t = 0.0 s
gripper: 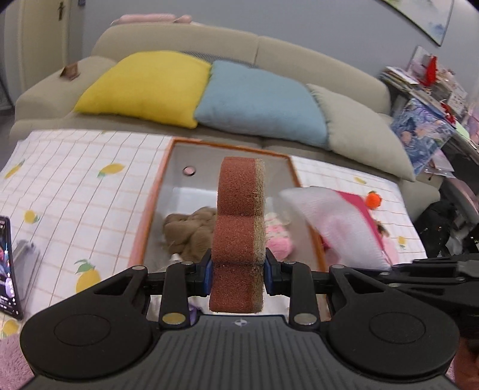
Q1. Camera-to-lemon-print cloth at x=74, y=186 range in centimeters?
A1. 37.7

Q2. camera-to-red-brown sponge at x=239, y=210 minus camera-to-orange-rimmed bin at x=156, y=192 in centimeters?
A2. -13.2

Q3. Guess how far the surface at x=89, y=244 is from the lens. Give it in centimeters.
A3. 30.7

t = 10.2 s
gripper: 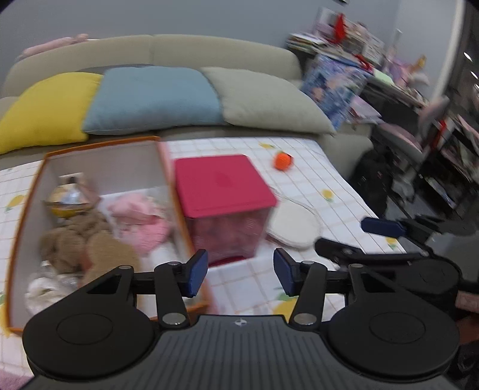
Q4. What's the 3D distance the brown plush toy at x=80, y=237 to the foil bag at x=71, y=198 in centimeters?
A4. 6.6

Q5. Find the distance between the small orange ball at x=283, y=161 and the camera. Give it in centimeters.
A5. 54.4

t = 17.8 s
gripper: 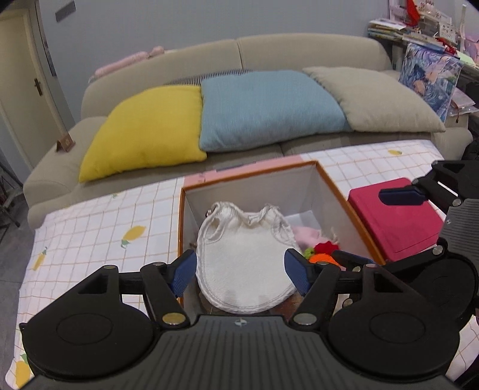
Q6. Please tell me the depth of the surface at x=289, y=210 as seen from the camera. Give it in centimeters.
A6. 38.9

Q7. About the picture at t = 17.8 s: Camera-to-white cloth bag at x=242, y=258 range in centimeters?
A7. 25.3

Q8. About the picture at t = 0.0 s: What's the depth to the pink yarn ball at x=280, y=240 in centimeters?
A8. 33.4

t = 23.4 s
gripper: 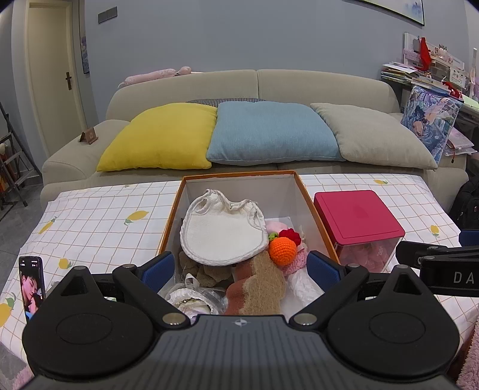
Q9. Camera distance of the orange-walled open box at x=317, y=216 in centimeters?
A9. 29.8

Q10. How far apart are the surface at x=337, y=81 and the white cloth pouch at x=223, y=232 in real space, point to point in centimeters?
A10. 130.6

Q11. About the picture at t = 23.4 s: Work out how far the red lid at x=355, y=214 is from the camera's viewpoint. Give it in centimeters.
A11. 29.2

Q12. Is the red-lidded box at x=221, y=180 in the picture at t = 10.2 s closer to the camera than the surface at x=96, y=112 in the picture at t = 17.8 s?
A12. Yes.

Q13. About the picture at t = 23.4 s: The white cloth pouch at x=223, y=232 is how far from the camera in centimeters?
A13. 32.2

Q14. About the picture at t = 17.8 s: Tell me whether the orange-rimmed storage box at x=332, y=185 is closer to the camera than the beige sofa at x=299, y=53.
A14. Yes.

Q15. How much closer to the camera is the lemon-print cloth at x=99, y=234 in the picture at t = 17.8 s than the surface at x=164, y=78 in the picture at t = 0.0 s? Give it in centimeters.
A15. 14.9

